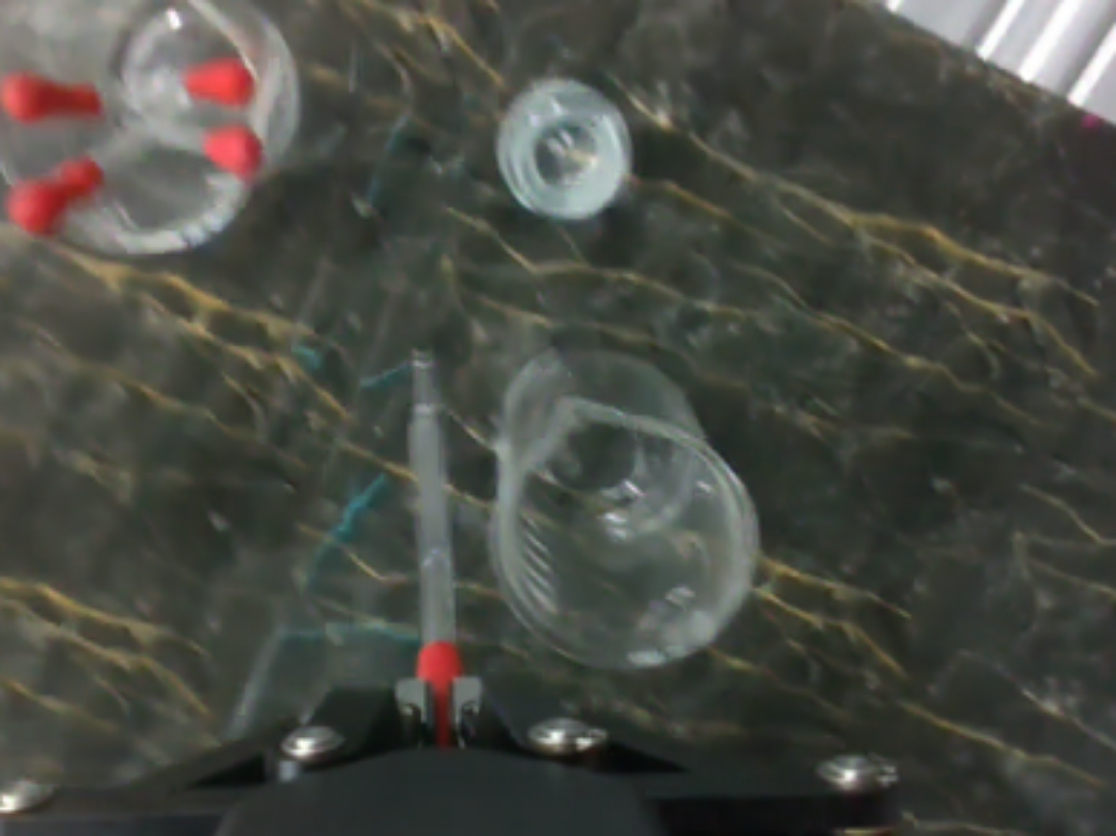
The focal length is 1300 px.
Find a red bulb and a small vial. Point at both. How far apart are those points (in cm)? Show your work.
Red bulb: at (217, 82), depth ~ 40.9 cm
Small vial: at (563, 142), depth ~ 45.4 cm
Difference across the image ~ 11.3 cm
Depth difference = 45.4 - 40.9 = 4.5 cm
Distance = sqrt(difference across the image**2 + depth difference**2) = sqrt(11.3**2 + 4.5**2) = 12.2 cm
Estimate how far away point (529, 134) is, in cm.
45.9
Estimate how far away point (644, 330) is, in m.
0.520
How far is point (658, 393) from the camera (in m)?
0.523
